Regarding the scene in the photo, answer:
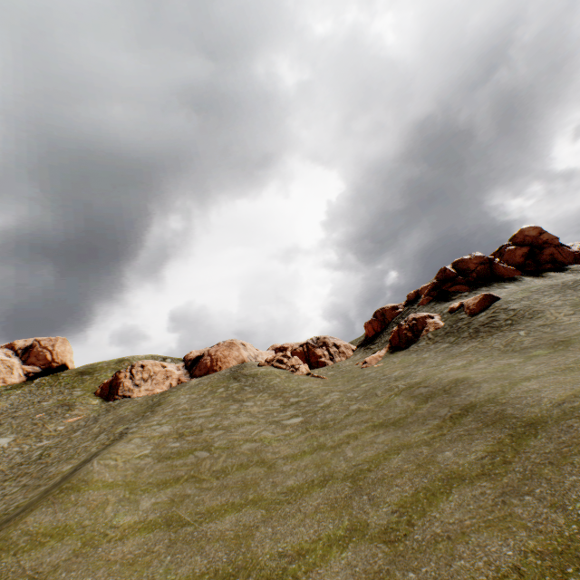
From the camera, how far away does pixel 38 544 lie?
9.90 metres

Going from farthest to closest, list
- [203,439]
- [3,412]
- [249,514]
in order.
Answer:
[3,412] > [203,439] > [249,514]

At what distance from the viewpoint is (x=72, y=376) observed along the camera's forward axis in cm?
5825

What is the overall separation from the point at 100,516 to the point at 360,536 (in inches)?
396

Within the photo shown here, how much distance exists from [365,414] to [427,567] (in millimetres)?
10534

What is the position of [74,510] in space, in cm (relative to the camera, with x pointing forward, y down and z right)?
(1151, 876, -854)

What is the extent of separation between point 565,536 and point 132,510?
13343mm

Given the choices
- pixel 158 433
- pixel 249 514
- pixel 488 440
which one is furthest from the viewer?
pixel 158 433

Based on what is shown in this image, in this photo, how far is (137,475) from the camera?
14391 mm

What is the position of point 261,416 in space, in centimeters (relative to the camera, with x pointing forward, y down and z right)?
(2123, 926, -209)

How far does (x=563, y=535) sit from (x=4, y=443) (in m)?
43.4

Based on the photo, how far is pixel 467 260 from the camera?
37062mm

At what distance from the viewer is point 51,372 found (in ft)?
212

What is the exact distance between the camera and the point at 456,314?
2902 centimetres

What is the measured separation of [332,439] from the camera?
1436 cm

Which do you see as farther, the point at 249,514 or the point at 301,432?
the point at 301,432

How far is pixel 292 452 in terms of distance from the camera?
46.4 ft

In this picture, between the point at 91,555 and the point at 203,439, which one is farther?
the point at 203,439

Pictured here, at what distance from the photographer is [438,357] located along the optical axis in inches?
892

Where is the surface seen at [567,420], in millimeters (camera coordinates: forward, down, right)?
(7941, 3561, 7606)

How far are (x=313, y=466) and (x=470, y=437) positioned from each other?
610 centimetres

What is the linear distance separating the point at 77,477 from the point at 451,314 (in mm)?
31830

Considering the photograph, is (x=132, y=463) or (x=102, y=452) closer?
(x=132, y=463)
